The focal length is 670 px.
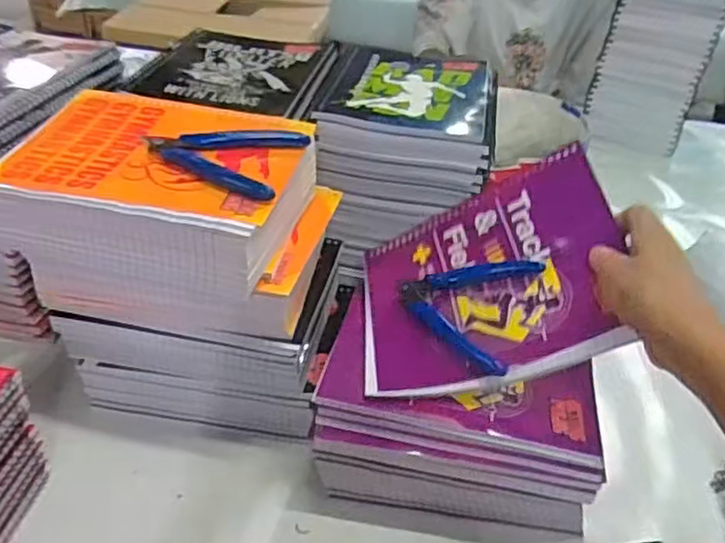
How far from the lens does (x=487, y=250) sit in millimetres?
511

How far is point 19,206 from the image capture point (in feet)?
1.471

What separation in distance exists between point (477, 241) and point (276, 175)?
6.38 inches

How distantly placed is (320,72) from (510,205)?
0.804 feet

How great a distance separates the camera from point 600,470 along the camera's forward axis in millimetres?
452

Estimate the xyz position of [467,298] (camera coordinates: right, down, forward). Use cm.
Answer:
(7.9, 2.0, 50.4)

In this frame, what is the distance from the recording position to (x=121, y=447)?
1.777 feet

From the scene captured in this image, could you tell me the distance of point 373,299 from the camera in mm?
541

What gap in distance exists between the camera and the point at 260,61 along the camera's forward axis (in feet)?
2.135

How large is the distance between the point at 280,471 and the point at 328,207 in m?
0.217

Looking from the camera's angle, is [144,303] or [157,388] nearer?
[144,303]

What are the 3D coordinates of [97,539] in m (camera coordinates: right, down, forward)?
(-0.190, 0.192, 0.480)

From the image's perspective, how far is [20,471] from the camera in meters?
0.477

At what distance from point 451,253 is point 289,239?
127mm

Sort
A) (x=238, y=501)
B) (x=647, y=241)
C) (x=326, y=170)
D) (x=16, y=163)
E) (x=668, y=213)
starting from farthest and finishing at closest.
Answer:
1. (x=668, y=213)
2. (x=326, y=170)
3. (x=238, y=501)
4. (x=16, y=163)
5. (x=647, y=241)

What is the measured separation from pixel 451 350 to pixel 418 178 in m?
0.168

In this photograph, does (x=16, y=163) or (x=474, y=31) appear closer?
(x=16, y=163)

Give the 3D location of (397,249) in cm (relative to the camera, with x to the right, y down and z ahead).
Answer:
(2.9, -1.8, 55.4)

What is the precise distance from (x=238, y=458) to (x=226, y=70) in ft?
1.152

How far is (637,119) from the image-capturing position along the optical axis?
1051mm

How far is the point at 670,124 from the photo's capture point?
1.041 m

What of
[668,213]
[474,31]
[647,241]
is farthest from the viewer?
[474,31]

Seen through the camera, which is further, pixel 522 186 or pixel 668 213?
pixel 668 213
